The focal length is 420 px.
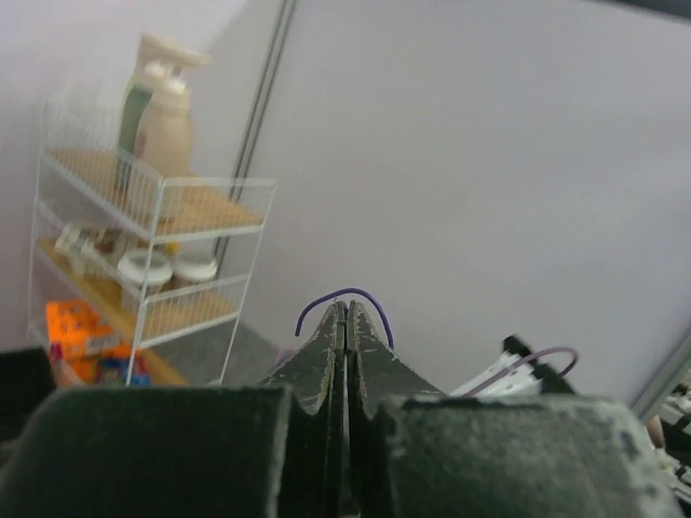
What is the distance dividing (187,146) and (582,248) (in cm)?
69.6

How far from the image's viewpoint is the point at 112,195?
0.569 metres

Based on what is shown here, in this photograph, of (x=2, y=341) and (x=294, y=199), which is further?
(x=294, y=199)

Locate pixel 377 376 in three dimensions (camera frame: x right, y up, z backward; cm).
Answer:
(0.5, -2.3, -8.5)

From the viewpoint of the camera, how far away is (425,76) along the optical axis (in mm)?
860

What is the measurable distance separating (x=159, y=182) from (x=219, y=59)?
539mm

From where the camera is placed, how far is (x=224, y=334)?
105.8cm

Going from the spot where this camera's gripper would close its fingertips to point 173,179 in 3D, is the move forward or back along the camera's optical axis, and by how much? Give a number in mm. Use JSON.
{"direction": "forward", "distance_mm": 335}

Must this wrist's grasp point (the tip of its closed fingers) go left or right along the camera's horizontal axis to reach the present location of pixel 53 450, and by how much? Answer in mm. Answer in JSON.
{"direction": "left", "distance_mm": 20}

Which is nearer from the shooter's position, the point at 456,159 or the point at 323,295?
the point at 456,159

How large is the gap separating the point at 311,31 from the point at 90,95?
49.3cm

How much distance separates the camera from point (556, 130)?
30.40 inches

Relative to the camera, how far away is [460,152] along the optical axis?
0.853 m

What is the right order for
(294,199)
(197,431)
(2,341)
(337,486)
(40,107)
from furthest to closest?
(294,199) → (2,341) → (40,107) → (337,486) → (197,431)

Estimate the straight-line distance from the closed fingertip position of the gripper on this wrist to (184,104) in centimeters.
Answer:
47.8

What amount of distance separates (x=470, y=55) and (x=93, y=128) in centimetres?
71.0

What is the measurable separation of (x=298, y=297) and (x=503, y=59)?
27.51 inches

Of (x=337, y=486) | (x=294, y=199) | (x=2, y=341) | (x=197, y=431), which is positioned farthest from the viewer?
(x=294, y=199)

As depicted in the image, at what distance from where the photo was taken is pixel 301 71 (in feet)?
3.220

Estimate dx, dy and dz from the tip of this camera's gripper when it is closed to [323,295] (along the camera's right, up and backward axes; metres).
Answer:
(-0.069, -0.067, -0.900)

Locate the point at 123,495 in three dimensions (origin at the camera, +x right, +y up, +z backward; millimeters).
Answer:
(-16, -16, -29)

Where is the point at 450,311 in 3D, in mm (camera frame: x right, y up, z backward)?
(212, -111, -913)

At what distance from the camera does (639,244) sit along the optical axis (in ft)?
2.439

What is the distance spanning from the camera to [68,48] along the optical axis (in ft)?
2.135

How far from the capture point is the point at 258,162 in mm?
1074

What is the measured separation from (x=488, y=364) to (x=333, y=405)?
898 mm

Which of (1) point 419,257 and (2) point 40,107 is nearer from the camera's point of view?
(2) point 40,107
